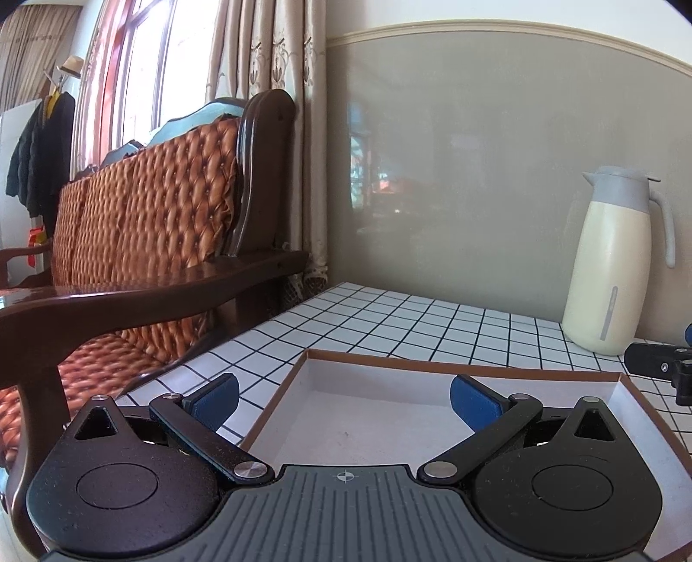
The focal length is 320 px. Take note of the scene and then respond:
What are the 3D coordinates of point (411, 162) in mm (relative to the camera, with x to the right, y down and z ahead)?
(128, -264, 583)

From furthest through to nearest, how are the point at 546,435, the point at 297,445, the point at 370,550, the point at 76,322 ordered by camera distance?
the point at 76,322, the point at 297,445, the point at 546,435, the point at 370,550

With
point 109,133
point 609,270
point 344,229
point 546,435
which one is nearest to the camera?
point 546,435

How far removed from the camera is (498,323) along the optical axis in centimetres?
48.5

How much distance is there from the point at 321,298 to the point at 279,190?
0.782 ft

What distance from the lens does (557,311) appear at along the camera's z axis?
0.512 m

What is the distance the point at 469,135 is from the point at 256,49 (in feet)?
1.694

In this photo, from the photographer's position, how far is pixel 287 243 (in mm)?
680

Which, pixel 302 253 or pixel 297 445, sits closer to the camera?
pixel 297 445

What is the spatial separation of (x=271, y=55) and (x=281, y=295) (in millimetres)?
561

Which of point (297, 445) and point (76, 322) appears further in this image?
point (76, 322)

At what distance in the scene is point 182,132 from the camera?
2.210ft

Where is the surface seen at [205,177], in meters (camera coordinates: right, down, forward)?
(-0.280, -0.241, 0.575)

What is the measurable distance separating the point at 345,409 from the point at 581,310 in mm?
373

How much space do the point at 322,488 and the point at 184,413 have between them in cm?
5.0

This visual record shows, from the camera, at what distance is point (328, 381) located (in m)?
0.298

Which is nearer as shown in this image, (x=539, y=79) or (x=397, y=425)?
(x=397, y=425)

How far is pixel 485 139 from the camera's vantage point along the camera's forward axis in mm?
504

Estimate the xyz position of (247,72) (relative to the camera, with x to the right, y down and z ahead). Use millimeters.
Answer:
(-231, -531, 602)

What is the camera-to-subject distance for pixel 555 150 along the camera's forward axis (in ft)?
1.454

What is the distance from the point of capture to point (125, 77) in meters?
1.217

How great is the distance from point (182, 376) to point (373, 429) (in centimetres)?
21.3

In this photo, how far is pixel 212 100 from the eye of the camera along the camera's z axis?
26.27 inches
